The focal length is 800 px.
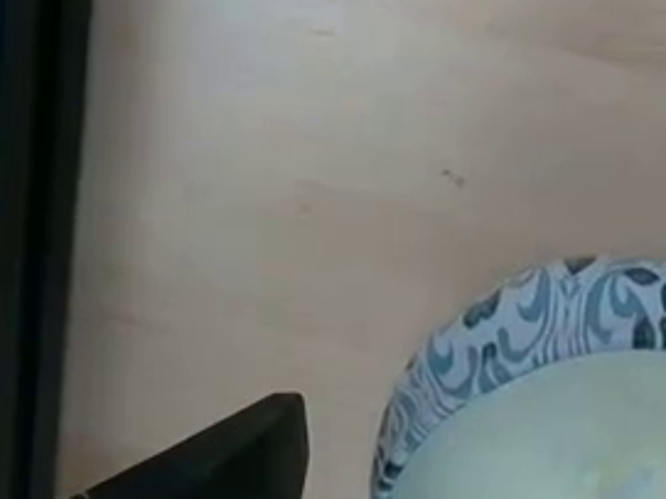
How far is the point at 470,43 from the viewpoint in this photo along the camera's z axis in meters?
0.110

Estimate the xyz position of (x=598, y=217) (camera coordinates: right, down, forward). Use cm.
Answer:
(3.9, -0.5, 11.2)

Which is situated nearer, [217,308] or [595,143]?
[595,143]

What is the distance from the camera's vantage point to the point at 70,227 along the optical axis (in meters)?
0.135

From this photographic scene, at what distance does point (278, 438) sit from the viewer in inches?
3.92

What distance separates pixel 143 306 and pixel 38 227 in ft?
0.064

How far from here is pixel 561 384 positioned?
8.8cm

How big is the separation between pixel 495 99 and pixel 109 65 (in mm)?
57

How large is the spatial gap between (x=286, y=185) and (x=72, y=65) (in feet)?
0.112

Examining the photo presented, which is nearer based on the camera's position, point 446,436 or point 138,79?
point 446,436

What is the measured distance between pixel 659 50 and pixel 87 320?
0.330 feet

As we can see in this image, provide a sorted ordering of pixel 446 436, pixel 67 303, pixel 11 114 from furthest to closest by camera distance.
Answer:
pixel 67 303 → pixel 11 114 → pixel 446 436

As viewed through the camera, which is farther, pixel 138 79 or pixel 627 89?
pixel 138 79

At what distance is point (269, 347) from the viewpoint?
0.442 feet

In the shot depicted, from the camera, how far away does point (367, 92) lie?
116 mm

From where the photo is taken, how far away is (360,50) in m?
0.115

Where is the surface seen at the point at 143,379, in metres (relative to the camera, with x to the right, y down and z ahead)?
(-0.031, 0.022, 0.143)

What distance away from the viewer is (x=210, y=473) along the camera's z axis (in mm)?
83

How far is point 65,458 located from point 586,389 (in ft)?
0.338

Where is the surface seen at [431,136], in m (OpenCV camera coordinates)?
(0.014, -0.016, 0.116)

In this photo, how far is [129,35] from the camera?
12.4cm

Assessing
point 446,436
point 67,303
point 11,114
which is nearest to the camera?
point 446,436
